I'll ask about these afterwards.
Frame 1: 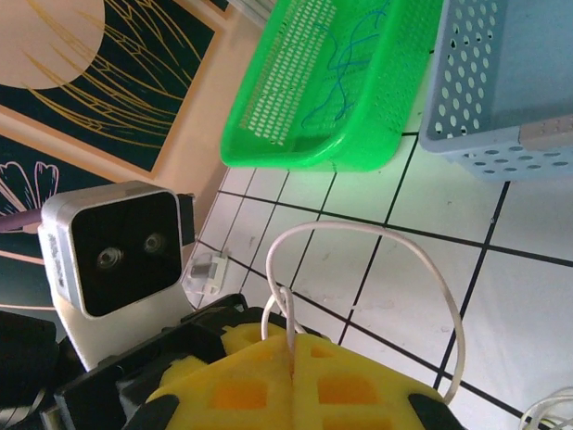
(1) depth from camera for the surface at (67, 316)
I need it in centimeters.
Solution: 14.3cm
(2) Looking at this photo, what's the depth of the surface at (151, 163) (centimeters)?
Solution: 69.5cm
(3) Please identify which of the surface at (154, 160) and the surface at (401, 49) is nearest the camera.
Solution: The surface at (401, 49)
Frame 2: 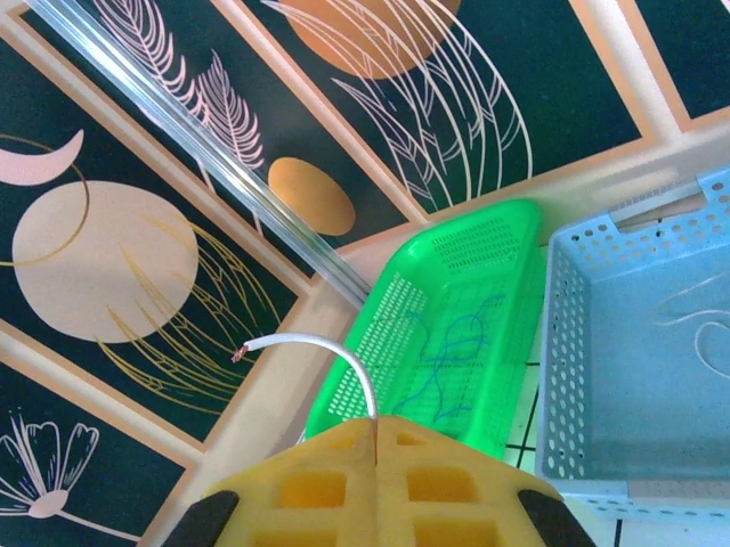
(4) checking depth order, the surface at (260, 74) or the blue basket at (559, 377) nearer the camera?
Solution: The blue basket at (559, 377)
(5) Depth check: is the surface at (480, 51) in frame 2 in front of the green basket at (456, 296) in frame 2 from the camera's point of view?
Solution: Yes
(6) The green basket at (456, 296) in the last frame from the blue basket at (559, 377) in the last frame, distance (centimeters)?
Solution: 30.1cm
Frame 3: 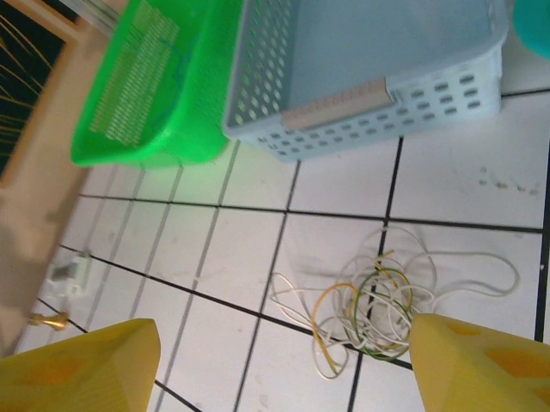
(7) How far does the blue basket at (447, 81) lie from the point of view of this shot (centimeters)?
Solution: 21.0cm
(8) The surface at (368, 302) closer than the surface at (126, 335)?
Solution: No
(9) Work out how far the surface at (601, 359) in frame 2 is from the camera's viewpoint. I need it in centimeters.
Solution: 45.0cm
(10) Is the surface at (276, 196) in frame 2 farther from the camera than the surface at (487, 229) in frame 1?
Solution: Yes
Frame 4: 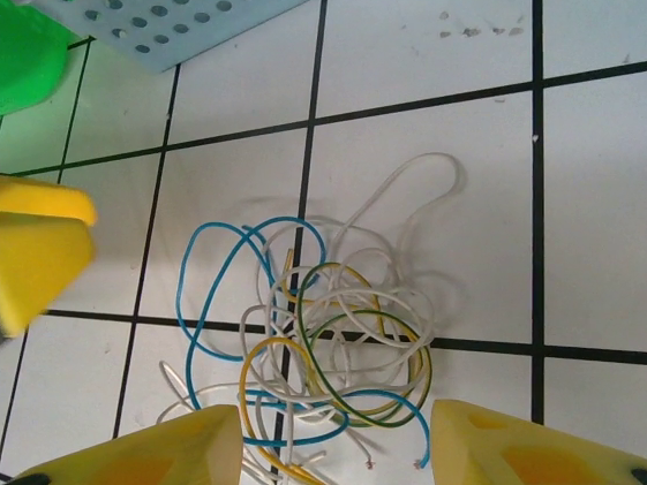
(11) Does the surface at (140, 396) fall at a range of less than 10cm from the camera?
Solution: No
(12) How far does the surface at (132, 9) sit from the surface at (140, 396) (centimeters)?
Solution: 19.7cm
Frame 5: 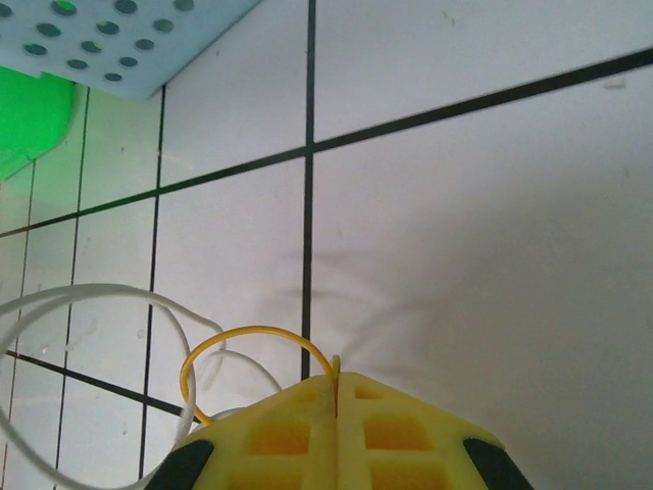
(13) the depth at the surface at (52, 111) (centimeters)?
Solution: 26.8cm
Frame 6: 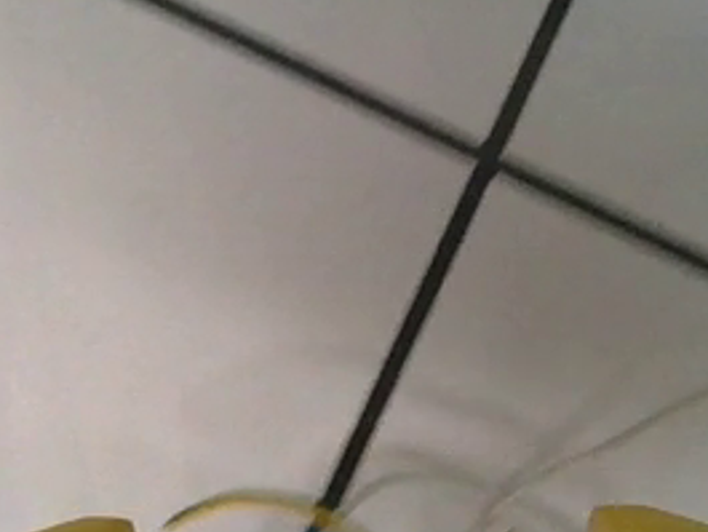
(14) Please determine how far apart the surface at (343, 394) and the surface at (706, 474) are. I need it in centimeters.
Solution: 6.6cm
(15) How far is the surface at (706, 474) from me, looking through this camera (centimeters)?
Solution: 19.0cm
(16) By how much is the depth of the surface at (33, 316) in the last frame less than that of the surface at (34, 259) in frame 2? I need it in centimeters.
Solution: 44.3cm
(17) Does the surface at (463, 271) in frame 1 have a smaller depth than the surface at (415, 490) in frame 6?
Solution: No
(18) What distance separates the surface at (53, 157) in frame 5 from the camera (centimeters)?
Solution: 30.0cm
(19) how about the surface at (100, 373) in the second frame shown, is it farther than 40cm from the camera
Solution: Yes
